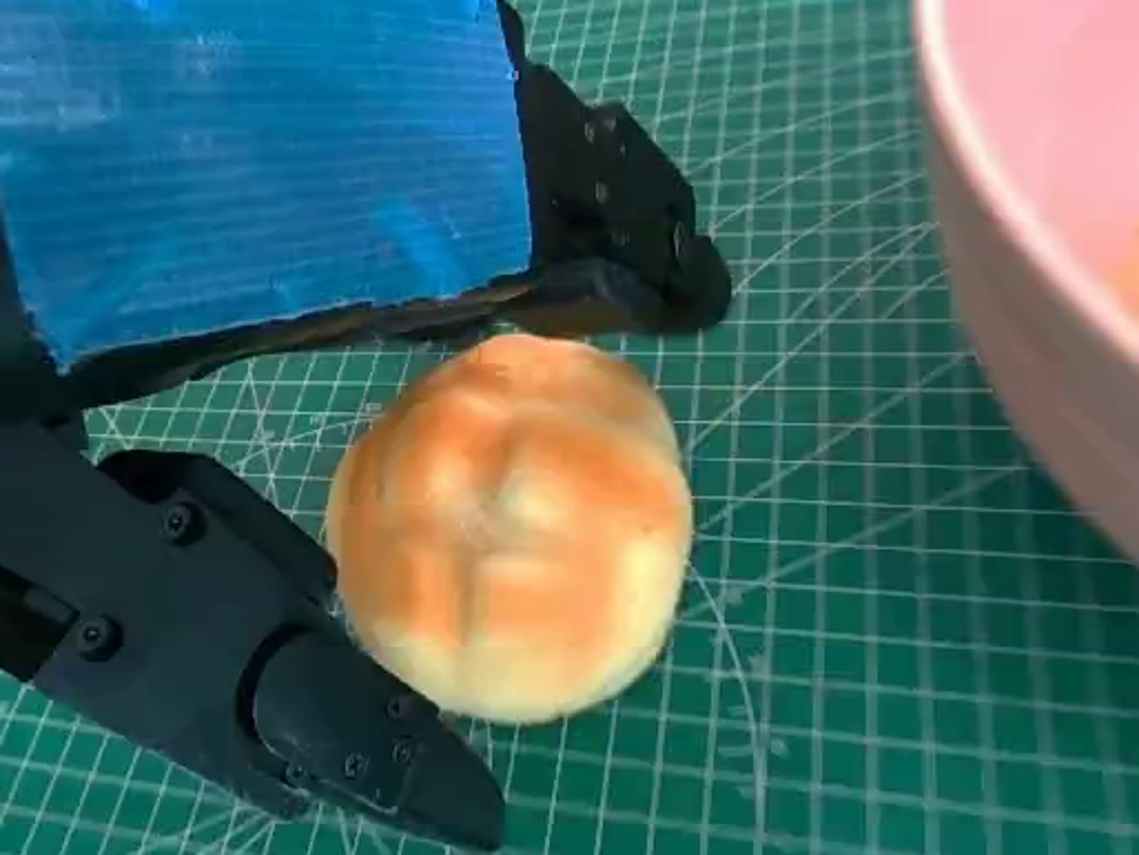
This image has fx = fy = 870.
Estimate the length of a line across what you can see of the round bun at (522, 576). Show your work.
Real span ≈ 7.3 cm
Endpoints: (466, 351), (558, 719)
Apparent span = √((558 - 466)² + (719 - 351)²) = 379 px
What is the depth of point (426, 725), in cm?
10.5
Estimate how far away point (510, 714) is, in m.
0.16
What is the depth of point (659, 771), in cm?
16.5
